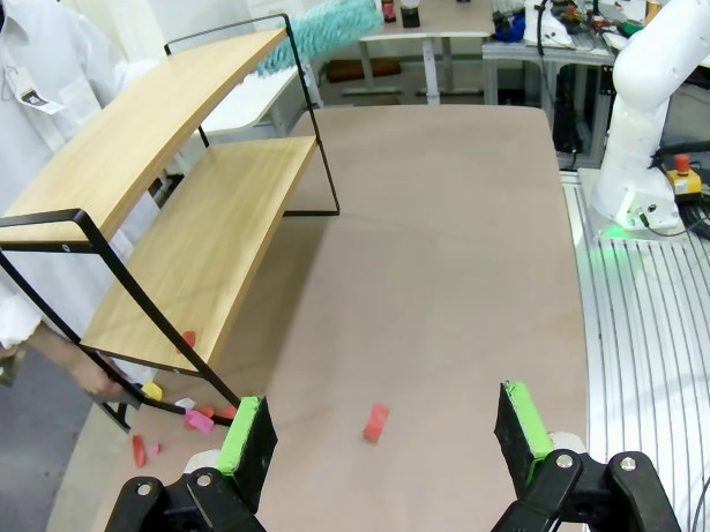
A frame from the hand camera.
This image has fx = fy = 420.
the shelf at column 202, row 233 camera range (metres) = 0.51
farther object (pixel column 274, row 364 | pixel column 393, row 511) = pixel column 274, row 364
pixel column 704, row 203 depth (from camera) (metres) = 0.75
